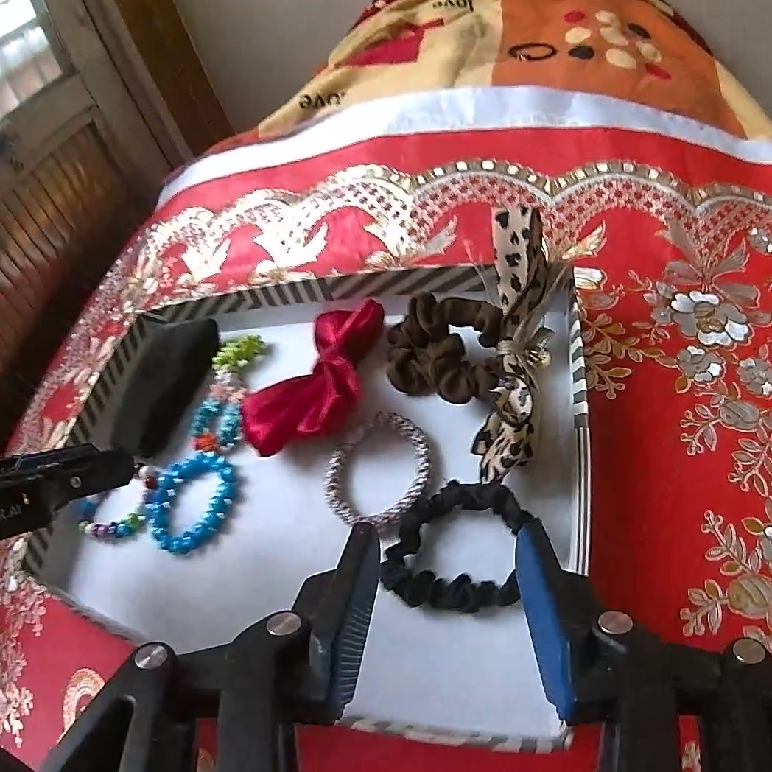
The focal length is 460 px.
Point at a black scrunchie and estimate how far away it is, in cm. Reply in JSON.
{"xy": [466, 596], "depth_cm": 17.2}
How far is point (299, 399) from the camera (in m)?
0.228
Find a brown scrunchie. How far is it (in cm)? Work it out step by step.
Pixel: (426, 356)
Opposite edges: (436, 392), (452, 298)
Span in pixels = √((452 - 436)² + (392 - 298)²) = 95 px
Actual span ≈ 4.8 cm
Distance = focal length × actual span / span in pixels = 460 × 4.8 / 95 = 23.2 cm
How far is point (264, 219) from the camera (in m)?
0.357
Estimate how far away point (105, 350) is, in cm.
36.1
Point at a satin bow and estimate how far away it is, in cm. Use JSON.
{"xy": [315, 403], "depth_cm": 22.8}
